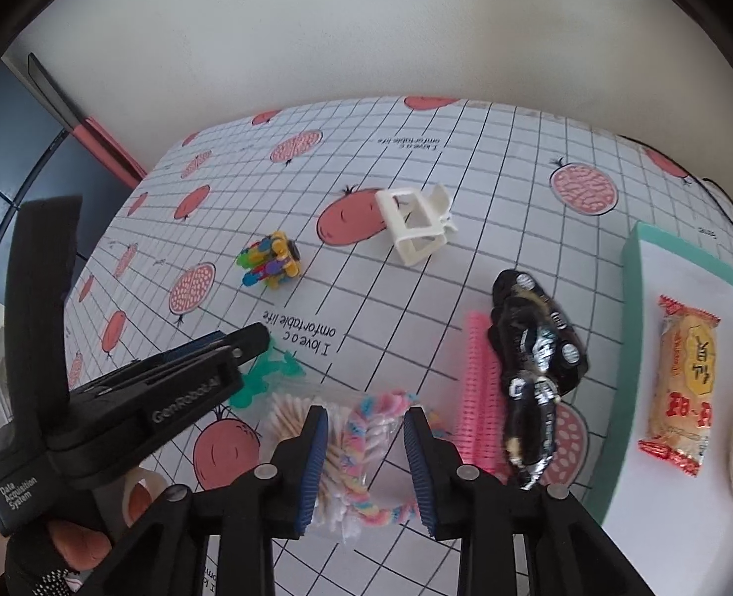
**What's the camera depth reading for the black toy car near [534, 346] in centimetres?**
11.5

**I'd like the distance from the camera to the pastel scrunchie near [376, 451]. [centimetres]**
14.5

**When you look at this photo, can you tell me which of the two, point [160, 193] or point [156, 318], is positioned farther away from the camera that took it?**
point [160, 193]

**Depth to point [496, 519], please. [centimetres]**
5.2

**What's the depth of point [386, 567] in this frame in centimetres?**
11.9

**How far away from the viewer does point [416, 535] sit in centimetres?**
12.5

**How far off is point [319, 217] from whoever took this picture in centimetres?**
26.2

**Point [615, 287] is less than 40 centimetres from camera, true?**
Yep.

